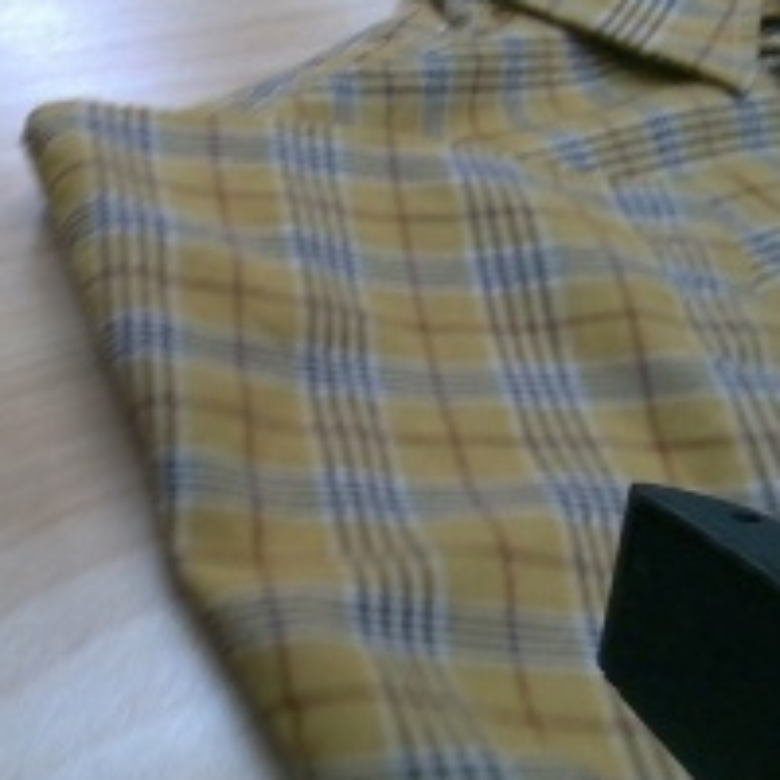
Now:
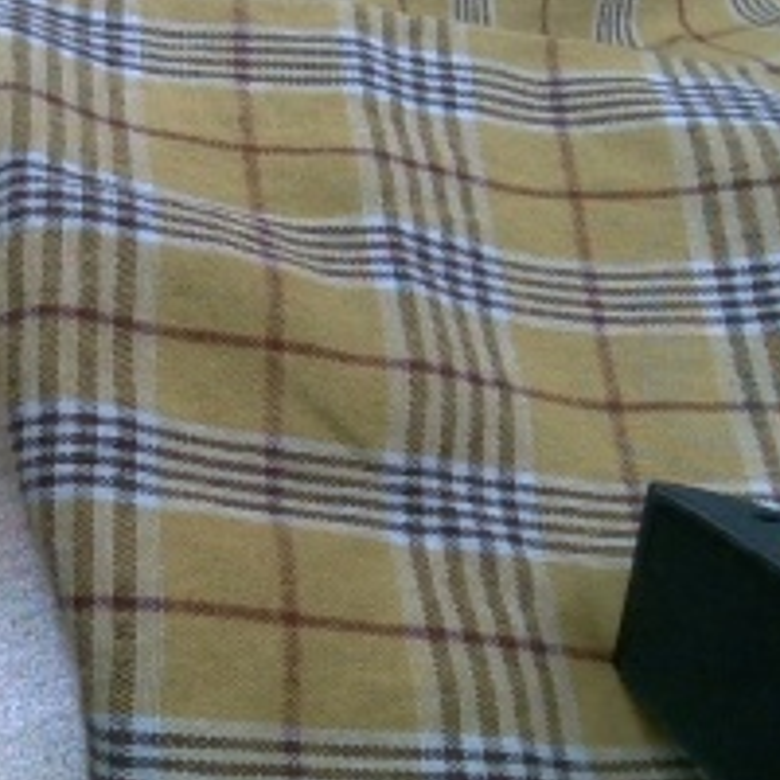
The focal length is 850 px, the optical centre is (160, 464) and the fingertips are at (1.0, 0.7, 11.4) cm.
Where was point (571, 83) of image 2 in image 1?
[401, 158]
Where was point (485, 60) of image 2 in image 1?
[352, 145]
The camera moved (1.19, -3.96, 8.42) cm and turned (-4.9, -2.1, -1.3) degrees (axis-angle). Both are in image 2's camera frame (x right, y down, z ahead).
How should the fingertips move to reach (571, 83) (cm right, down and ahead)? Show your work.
In image 1: (401, 158)
Lens distortion: small
Without the rotation = (401, 158) rotated by (4.9, 2.1, 1.3) degrees = (452, 75)
Parallax in x = 452 − 571 = -119 px
Pixels from centre = 452 − 160 = 292 px
Depth = (focal length × move right − pixels from centre × move ahead) ÷ parallax = (850 × 1.19 − 292 × 8.42) ÷ (-119) = (1011.5 − 2458.64) ÷ (-119) = -1447.14 ÷ (-119) = 12.2 cm
Right of the camera = (x − centre x) × depth ÷ focal length = (571 − 160) × 12.2 ÷ 850 = 5.9 cm
Down from the camera = (y − centre y) × depth ÷ focal length = (83 − 464) × 12.2 ÷ 850 = -5.5 cm
Offset = (right, down, depth) − fingertips = (5.9, -5.5, 12.2) − (1.0, 0.7, 11.4) = (4.9, -6.2, 0.8) cm
Between the fingers? no
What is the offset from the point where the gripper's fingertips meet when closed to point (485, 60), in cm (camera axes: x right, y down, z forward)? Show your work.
In image 1: (352, 145)
Lens distortion: small
Without the rotation = (352, 145) rotated by (4.9, 2.1, 1.3) degrees = (401, 61)
Parallax in x = 401 − 485 = -84 px
Pixels from centre = 401 − 160 = 241 px
Depth = (focal length × move right − pixels from centre × move ahead) ÷ parallax = (850 × 1.19 − 241 × 8.42) ÷ (-84) = (1011.5 − 2029.22) ÷ (-84) = -1017.72 ÷ (-84) = 12.1 cm
Right of the camera = (x − centre x) × depth ÷ focal length = (485 − 160) × 12.1 ÷ 850 = 4.6 cm
Down from the camera = (y − centre y) × depth ÷ focal length = (60 − 464) × 12.1 ÷ 850 = -5.8 cm
Offset = (right, down, depth) − fingertips = (4.6, -5.8, 12.1) − (1.0, 0.7, 11.4) = (3.6, -6.5, 0.7) cm
Between the fingers? no
